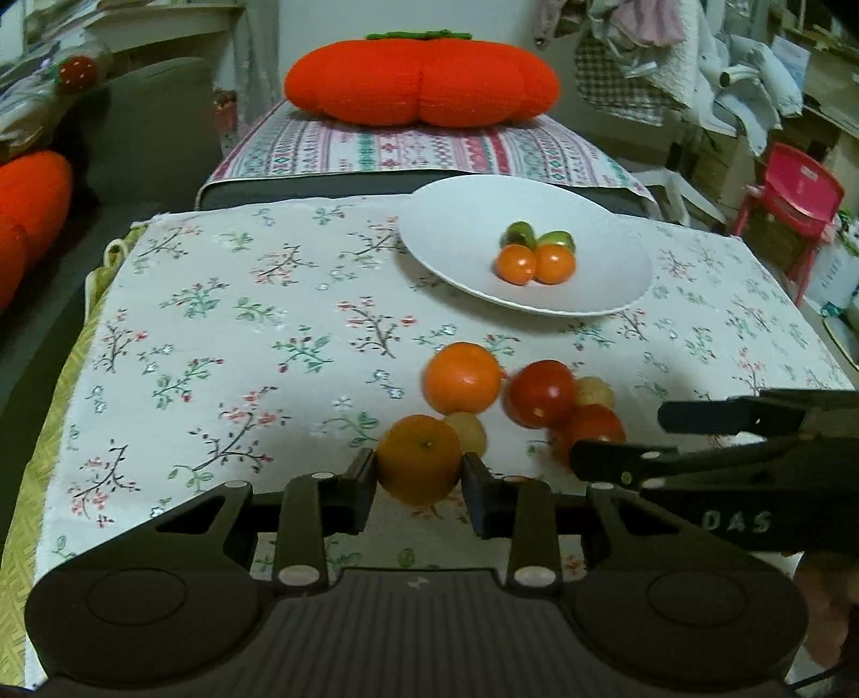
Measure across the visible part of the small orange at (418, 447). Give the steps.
True size ~ 3.5 cm
Edges: (415, 414), (424, 506)
Size in the image = sqrt((424 - 415)**2 + (506 - 414)**2) = 92 px
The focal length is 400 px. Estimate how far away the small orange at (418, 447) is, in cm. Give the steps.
Distance from the camera = focal length * true size / size in the image = 400 * 3.5 / 92 = 15.2 cm
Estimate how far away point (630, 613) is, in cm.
4.7
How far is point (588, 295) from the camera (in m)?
0.284
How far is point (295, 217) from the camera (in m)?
0.348
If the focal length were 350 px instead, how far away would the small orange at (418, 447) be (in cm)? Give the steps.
Distance from the camera = focal length * true size / size in the image = 350 * 3.5 / 92 = 13.3 cm
